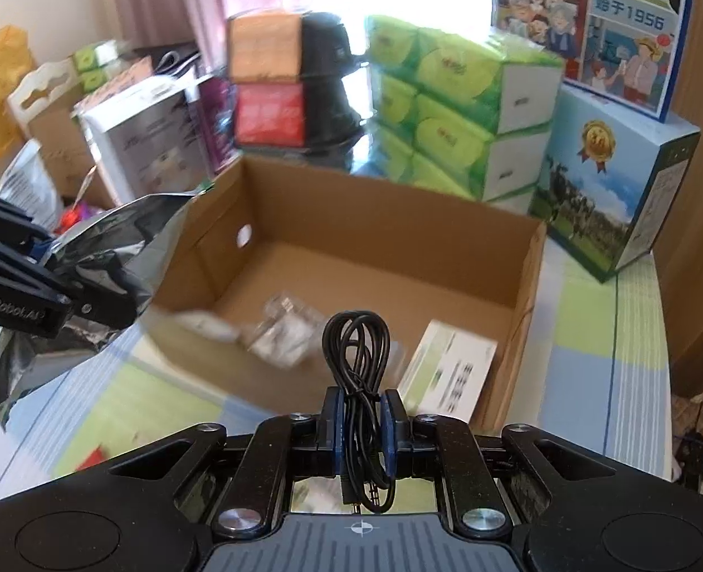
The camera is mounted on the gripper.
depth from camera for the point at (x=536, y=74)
Depth: 33.3 cm.

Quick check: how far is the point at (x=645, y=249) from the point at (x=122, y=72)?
Best guess: 141.7 cm.

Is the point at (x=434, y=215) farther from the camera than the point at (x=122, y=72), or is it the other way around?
Looks like the point at (x=122, y=72).

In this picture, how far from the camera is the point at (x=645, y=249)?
45.9 cm, roughly.

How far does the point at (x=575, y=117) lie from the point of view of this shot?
Maybe 38.6 cm.

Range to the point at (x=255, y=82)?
Estimated at 48.1 cm.

